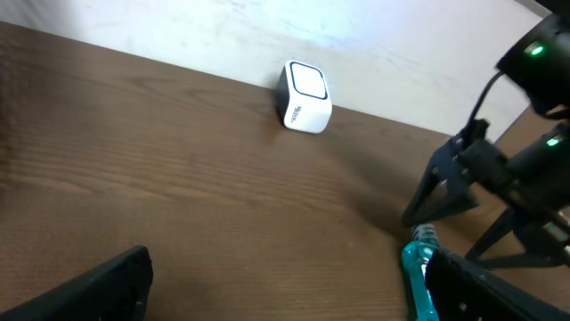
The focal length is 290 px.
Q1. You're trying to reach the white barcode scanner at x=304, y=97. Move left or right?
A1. right

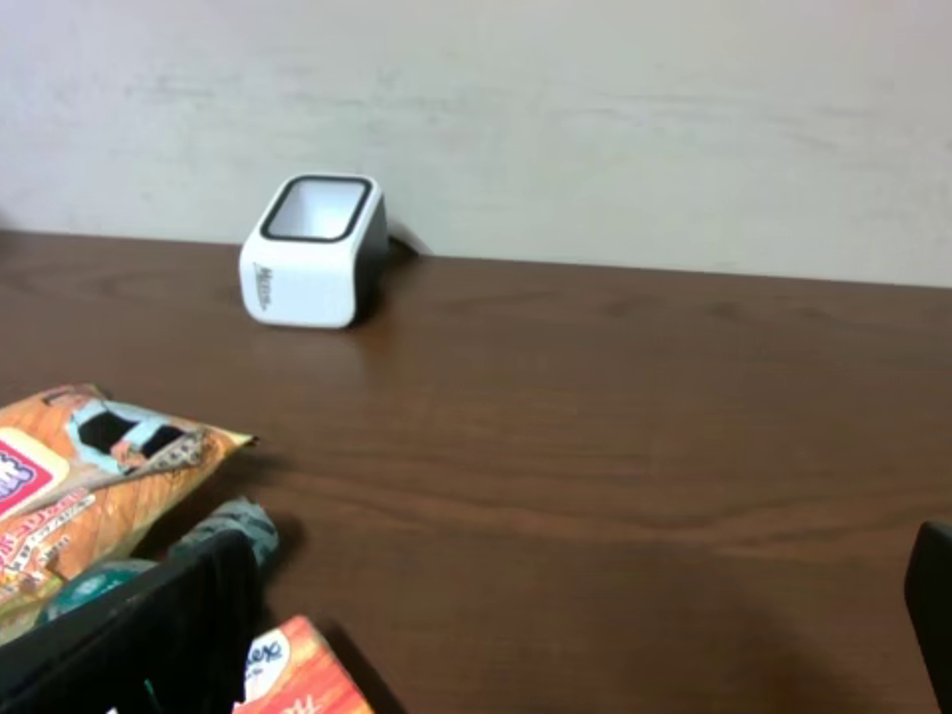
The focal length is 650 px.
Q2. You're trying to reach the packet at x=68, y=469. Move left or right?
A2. left

